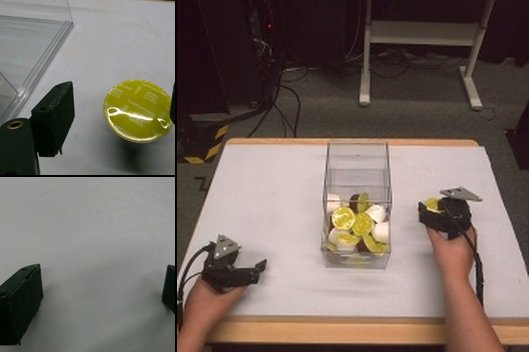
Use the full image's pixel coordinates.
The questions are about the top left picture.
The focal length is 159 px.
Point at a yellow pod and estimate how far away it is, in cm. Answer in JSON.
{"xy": [138, 110], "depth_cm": 12.5}
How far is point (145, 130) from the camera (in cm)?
11.6
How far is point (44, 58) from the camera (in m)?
0.21
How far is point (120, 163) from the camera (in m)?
0.13
